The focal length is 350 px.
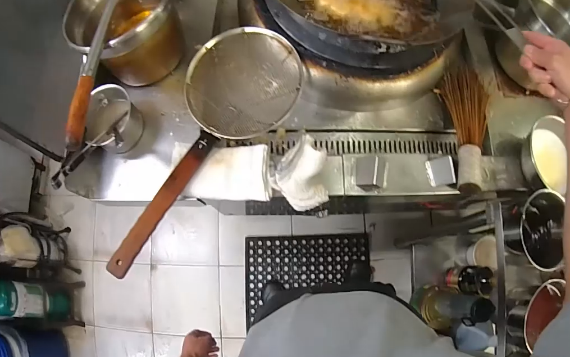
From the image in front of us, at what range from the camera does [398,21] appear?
584mm

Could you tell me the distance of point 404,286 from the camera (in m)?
1.199

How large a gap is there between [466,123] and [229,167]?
473 mm

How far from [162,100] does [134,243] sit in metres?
0.309

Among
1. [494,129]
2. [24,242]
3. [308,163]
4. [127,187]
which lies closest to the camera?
[308,163]

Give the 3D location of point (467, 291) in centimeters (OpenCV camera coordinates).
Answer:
(56.7, 35.8, 92.9)

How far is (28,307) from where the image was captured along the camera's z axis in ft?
3.016

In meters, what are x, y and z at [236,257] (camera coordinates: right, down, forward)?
(-0.189, 0.308, 1.307)

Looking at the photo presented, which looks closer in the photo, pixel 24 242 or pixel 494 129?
pixel 494 129

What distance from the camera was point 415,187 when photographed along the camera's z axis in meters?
0.622

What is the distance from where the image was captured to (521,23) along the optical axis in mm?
571

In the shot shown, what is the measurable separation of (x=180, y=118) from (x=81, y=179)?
24.4 cm

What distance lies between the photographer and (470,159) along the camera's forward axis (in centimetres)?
57.3

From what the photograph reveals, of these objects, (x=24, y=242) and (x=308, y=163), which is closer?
(x=308, y=163)

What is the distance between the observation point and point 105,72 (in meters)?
0.657

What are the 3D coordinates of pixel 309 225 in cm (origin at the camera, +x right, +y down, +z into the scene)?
(9.5, 18.2, 133.9)

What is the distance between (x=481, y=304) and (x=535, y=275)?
321 mm

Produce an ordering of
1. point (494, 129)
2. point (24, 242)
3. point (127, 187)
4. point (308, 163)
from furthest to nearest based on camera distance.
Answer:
1. point (24, 242)
2. point (494, 129)
3. point (127, 187)
4. point (308, 163)

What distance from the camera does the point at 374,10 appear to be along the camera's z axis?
1.941 ft

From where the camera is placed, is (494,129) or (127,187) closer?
(127,187)

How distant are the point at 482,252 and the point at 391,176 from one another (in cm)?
72.1

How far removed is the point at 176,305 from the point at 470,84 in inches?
49.66

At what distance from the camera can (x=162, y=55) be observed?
1.995 ft
